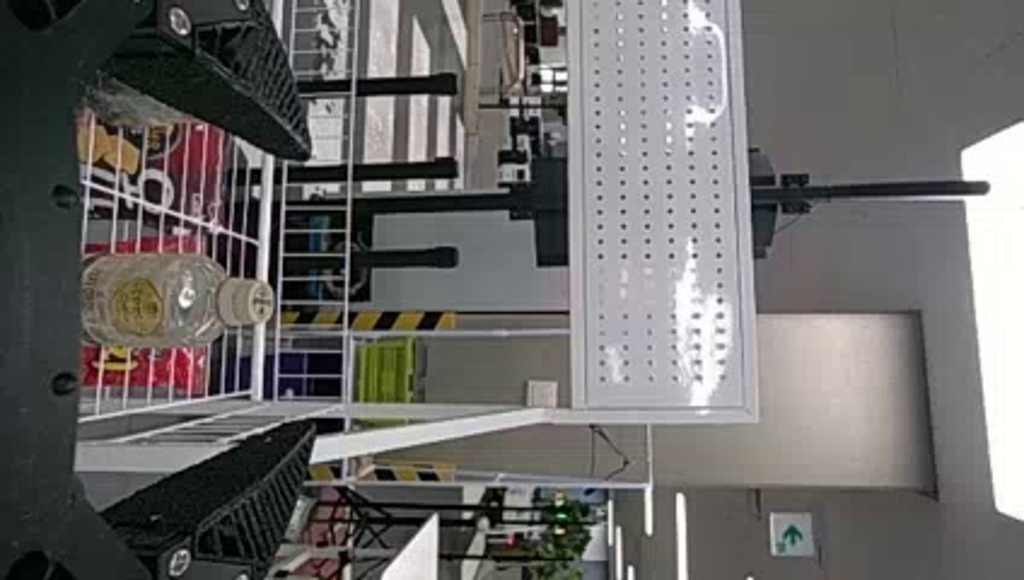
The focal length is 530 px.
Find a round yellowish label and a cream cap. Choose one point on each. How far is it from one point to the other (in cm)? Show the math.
Round yellowish label: at (138, 305), depth: about 31.3 cm
Cream cap: at (245, 300), depth: about 33.5 cm
Difference in the image plane: about 5.4 cm
Depth difference = 33.5 - 31.3 = 2.2 cm
Distance = sqrt(difference in the image plane^2 + depth difference^2) = sqrt(5.4^2 + 2.2^2) = 5.8 cm
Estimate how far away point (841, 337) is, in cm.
209.6
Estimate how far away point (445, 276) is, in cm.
231.5
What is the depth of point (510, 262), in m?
2.302
